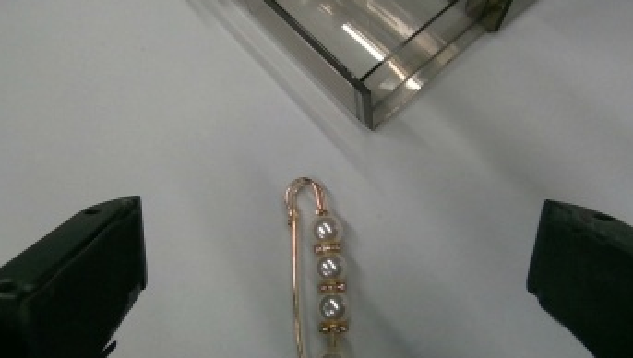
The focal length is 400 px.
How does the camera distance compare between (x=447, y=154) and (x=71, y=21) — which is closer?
(x=447, y=154)

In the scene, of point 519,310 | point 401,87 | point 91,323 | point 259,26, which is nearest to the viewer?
point 91,323

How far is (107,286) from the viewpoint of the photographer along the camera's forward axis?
0.064m

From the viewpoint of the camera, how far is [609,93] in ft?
0.497

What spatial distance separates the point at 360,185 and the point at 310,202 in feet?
0.065

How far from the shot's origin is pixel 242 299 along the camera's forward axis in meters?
0.143

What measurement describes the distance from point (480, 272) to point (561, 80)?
8.0cm

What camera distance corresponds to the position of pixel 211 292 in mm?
145

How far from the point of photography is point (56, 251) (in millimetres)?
55

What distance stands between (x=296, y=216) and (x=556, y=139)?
0.322 ft

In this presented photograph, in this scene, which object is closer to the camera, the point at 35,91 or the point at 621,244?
the point at 621,244

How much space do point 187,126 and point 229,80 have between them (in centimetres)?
2.7

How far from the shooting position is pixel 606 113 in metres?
0.149

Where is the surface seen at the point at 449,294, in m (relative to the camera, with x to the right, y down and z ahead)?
(0.044, 0.039, 0.137)

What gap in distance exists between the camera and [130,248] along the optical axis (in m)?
0.069

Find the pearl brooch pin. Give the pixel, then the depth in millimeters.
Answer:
[320,298], 138 millimeters

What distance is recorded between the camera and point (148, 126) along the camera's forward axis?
0.170m

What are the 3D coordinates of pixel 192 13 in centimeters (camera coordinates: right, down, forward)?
(-5.9, -7.8, 18.6)
